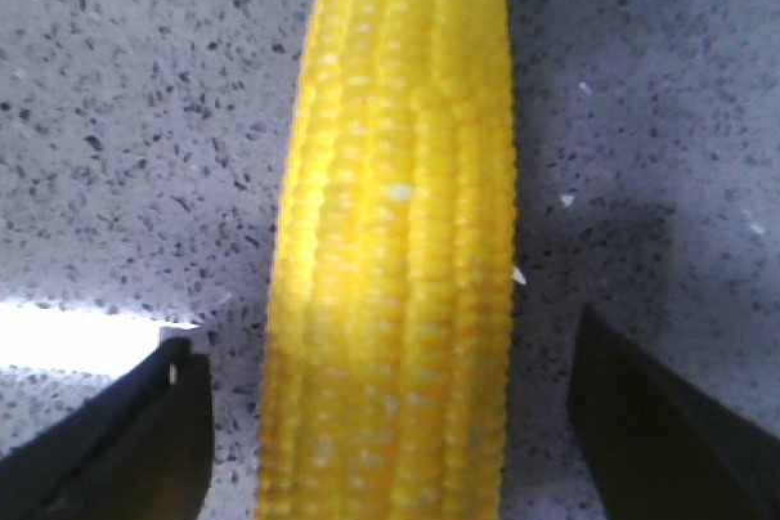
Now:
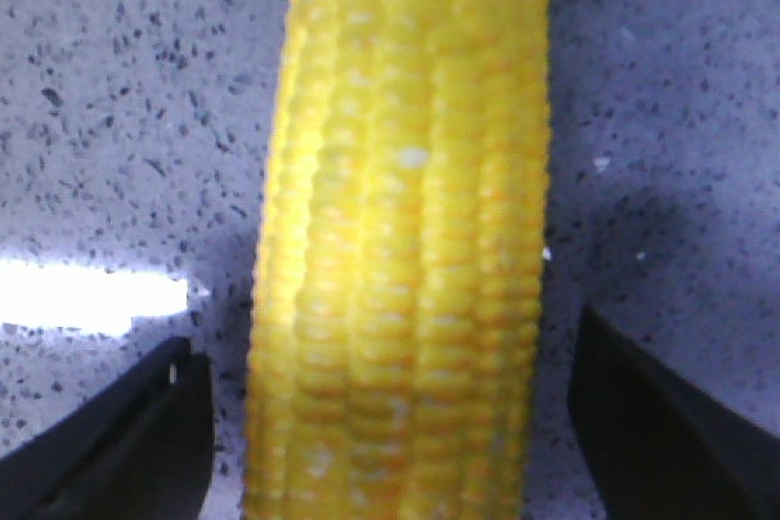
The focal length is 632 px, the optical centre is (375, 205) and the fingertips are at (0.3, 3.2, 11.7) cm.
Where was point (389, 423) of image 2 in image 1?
[381, 417]
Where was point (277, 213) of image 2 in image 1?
[289, 239]
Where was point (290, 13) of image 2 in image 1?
[301, 75]
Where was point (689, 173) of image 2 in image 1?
[643, 207]
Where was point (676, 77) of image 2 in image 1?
[629, 126]
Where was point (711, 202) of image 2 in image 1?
[663, 233]
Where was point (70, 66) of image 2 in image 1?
[110, 116]
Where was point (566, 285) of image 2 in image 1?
[539, 307]
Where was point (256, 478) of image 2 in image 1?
[267, 472]
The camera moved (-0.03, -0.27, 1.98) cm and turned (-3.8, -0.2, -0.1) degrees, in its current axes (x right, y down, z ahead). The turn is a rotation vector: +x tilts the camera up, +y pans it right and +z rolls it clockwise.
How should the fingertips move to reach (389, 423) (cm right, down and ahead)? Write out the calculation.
In image 1: (381, 417)
Lens distortion: small
Corrected for the turn = (381, 417) rotated by (3.8, 0.2, 0.1) degrees = (383, 371)
Disparity in y = 371 - 423 = -52 px
Pixels from centre = 371 - 205 = 166 px
Depth = (focal length * move down - pixels from centre * move ahead) / disparity = (632 * (-0.27) - 166 * 1.98) / (-52) = (-170.64 - 328.68) / (-52) = -499.32 / (-52) = 9.6 cm
Right of the camera = (x - centre x) * depth / focal length = (389 - 375) * 9.6 / 632 = 0.2 cm
Down from the camera = (y - centre y) * depth / focal length = (423 - 205) * 9.6 / 632 = 3.3 cm
From the fingertips = (right, down, depth) - fingertips = (0.2, 3.3, 9.6) - (0.3, 3.2, 11.7) = (-0.1, 0.1, -2.1) cm
Between the fingers? yes
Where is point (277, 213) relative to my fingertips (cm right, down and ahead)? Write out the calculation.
In image 1: (289, 239)
Lens distortion: small
Corrected for the turn = (289, 239) rotated by (3.8, 0.2, 0.1) degrees = (291, 197)
Disparity in y = 197 - 213 = -16 px
Pixels from centre = 197 - 205 = -8 px
Depth = (focal length * move down - pixels from centre * move ahead) / disparity = (632 * (-0.27) - (-8) * 1.98) / (-16) = (-170.64 - (-15.84)) / (-16) = -154.8 / (-16) = 9.7 cm
Right of the camera = (x - centre x) * depth / focal length = (277 - 375) * 9.7 / 632 = -1.5 cm
Down from the camera = (y - centre y) * depth / focal length = (213 - 205) * 9.7 / 632 = 0.1 cm
From the fingertips = (right, down, depth) - fingertips = (-1.5, 0.1, 9.7) - (0.3, 3.2, 11.7) = (-1.8, -3.1, -2.0) cm
Between the fingers? no
